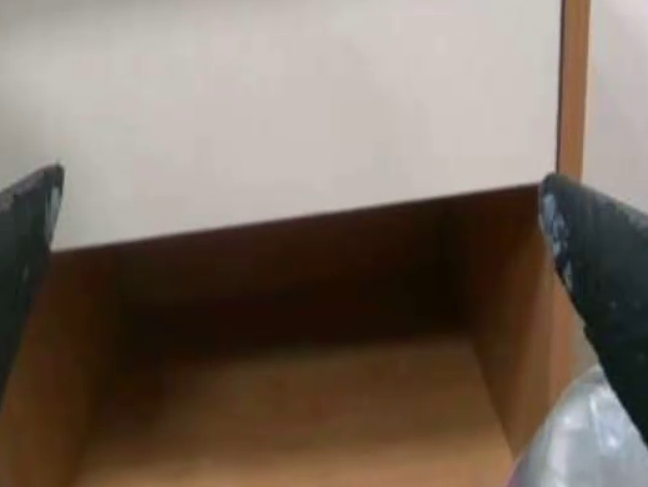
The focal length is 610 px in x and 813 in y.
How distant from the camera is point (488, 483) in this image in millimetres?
488

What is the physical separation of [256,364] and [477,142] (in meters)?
0.34

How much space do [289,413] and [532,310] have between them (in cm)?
23.5

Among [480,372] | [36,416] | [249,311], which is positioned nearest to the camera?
[36,416]

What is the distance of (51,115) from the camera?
320mm

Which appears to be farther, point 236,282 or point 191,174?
point 236,282

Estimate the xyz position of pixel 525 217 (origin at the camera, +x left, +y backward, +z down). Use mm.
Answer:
(-129, -412, -14)

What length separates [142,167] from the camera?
1.097 feet

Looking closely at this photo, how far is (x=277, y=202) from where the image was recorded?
0.35m

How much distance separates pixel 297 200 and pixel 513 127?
4.78 inches

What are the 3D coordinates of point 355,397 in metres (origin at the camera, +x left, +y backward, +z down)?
(-0.025, -0.566, 0.104)

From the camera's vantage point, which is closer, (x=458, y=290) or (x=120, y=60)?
(x=120, y=60)

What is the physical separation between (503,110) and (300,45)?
0.11 m

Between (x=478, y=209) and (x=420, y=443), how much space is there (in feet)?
0.51

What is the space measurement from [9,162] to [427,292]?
44.9cm

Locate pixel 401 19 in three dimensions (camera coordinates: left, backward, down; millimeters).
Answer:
(-39, -313, -87)

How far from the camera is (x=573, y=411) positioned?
0.22 m

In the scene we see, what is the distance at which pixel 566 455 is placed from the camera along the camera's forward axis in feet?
0.68

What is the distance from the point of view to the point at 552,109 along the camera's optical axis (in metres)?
0.34

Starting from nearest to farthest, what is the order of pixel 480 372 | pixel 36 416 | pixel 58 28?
pixel 58 28 < pixel 36 416 < pixel 480 372

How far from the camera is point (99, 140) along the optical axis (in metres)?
0.33

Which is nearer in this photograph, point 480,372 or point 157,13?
point 157,13

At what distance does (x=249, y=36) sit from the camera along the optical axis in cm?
31.1
